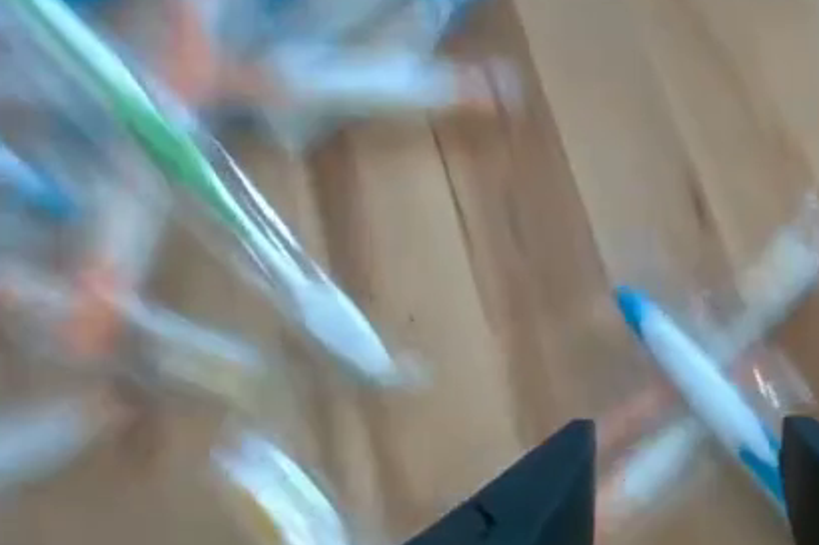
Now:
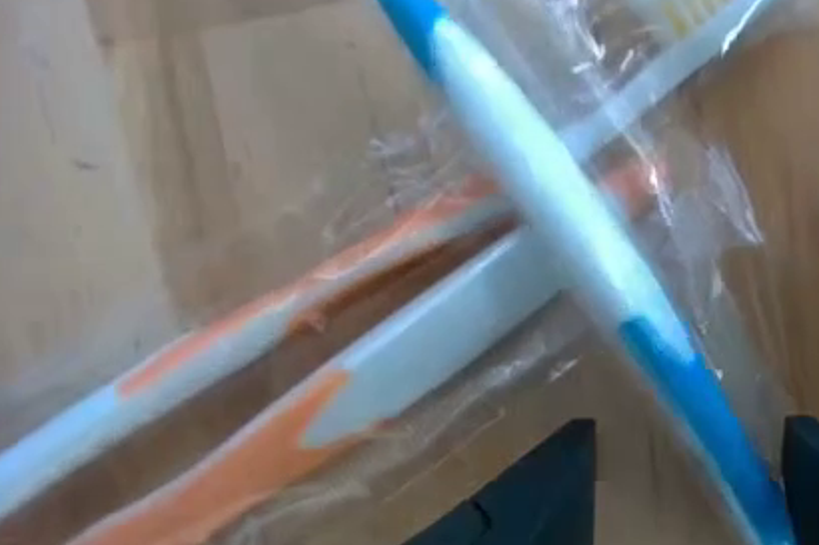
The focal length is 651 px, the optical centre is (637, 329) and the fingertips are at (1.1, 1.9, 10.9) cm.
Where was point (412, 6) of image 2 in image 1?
[631, 302]
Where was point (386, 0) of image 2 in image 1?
[619, 300]
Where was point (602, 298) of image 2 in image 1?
[731, 437]
